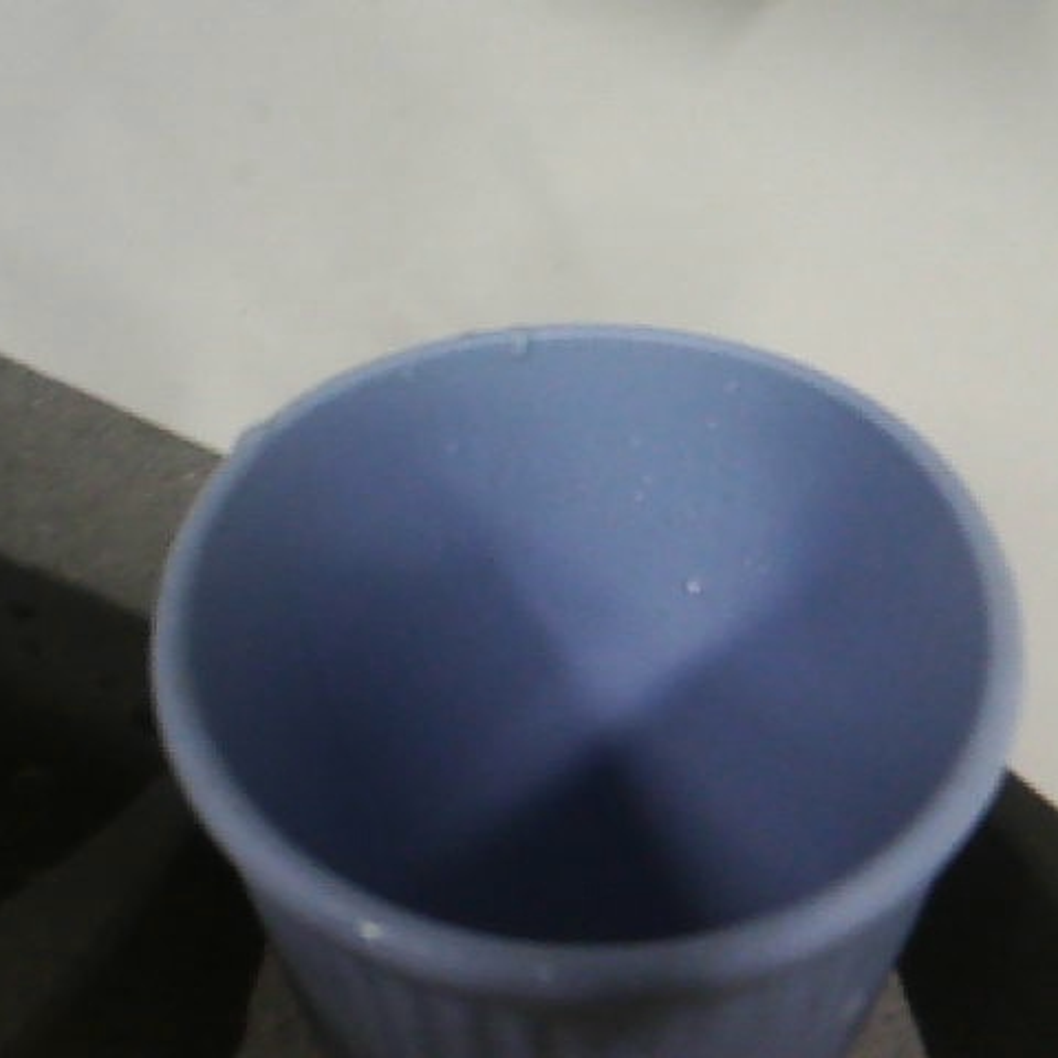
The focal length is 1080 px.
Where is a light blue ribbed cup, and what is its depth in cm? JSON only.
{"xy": [585, 638], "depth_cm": 15.3}
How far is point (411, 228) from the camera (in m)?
0.38
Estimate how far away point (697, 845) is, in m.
0.15
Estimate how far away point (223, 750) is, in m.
0.10
